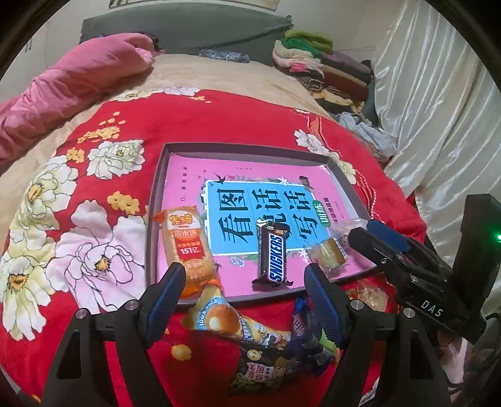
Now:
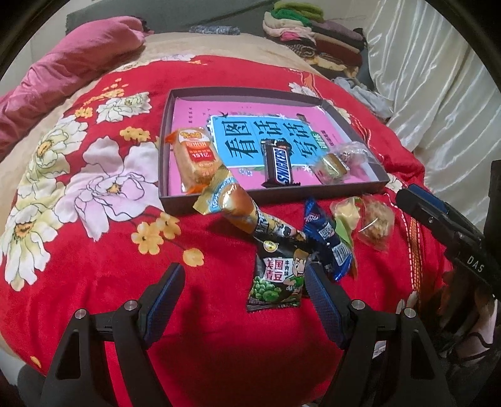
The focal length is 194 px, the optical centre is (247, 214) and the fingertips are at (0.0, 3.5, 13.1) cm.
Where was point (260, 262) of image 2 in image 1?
[244, 362]
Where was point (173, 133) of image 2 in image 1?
[162, 212]
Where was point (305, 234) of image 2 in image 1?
[289, 340]
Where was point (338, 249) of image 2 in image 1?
[320, 355]
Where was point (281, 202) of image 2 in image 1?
[271, 302]
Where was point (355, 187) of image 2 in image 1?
[351, 278]
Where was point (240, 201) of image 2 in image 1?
[226, 323]
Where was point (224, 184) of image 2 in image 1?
[211, 303]
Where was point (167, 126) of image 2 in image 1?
[157, 195]
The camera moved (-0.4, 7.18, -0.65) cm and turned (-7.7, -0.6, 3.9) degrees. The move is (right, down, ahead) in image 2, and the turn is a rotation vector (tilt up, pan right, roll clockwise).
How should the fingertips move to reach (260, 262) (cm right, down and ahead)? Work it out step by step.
In image 1: (244, 362)
Lens distortion: too large to triangulate
Estimated depth ≈ 15.4 cm
Right of the camera = (x − centre x) × depth / focal length = (260 − 247) × 15.4 / 194 = 1.0 cm
Down from the camera = (y − centre y) × depth / focal length = (262 − 214) × 15.4 / 194 = 3.8 cm
Offset = (right, down, depth) − fingertips = (1.0, 3.8, 15.4) − (0.0, 3.5, 13.1) = (1.0, 0.3, 2.3) cm
Would closing now pinch that exact spot? no
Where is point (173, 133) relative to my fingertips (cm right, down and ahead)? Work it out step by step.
In image 1: (162, 212)
Lens distortion: too large to triangulate
Estimated depth ≈ 19.7 cm
Right of the camera ≈ -8.4 cm
Down from the camera ≈ -9.3 cm
Offset = (right, down, depth) − fingertips = (-8.4, -9.3, 19.7) − (0.0, 3.5, 13.1) = (-8.4, -12.8, 6.6) cm
Would closing now pinch that exact spot? no
